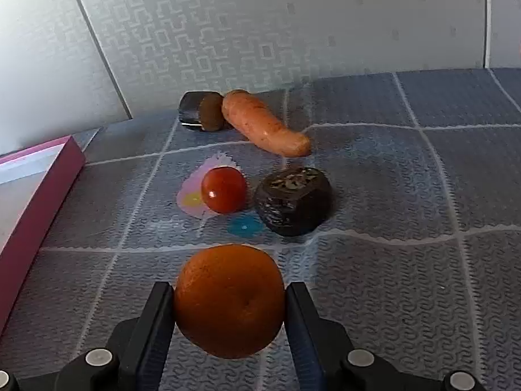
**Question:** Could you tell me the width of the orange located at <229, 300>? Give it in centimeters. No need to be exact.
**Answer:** I'd estimate 4 centimeters.

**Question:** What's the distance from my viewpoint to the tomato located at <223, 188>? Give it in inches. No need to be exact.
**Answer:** The camera is 8 inches from the tomato located at <223, 188>.

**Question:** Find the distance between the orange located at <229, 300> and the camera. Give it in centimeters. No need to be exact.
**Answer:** It's 10 centimeters away.

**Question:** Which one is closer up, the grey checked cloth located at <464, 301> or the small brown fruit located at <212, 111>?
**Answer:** That would be the grey checked cloth.

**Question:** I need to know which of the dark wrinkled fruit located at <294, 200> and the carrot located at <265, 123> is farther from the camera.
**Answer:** The farther one is the carrot.

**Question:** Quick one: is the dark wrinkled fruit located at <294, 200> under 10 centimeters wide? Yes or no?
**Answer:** Yes.

